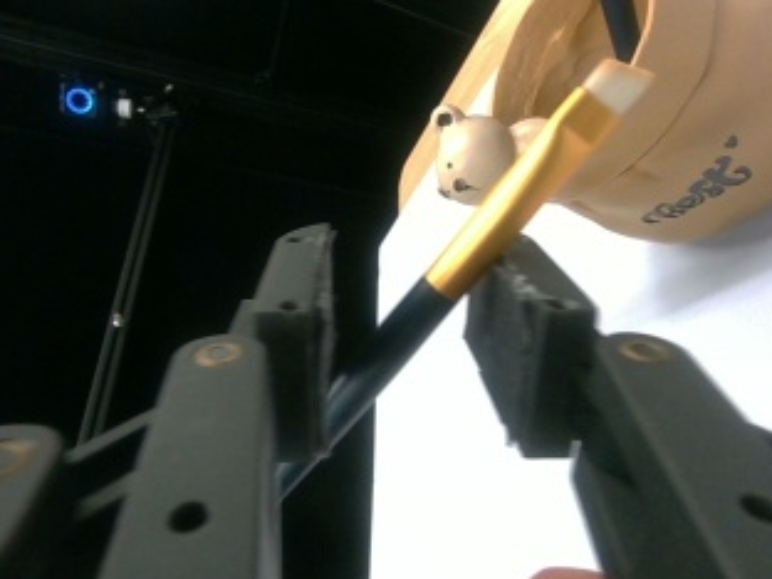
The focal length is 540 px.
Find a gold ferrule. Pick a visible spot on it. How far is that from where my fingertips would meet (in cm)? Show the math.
Where the fingertips would meet: at (405, 318), depth ~ 11.2 cm
Gold ferrule: at (580, 124), depth ~ 8.9 cm
Ahead = object depth - fingertip depth = 8.9 - 11.2 = -2.3 cm
Right of the fingertips ~ 2.7 cm
Down from the fingertips ~ -3.3 cm
Total distance = sqrt(ahead**2 + right**2 + down**2) = sqrt((-2.3)**2 + 2.7**2 + (-3.3)**2) = 4.8 cm
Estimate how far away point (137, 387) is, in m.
1.129
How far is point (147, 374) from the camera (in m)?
1.146
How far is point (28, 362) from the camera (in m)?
1.093
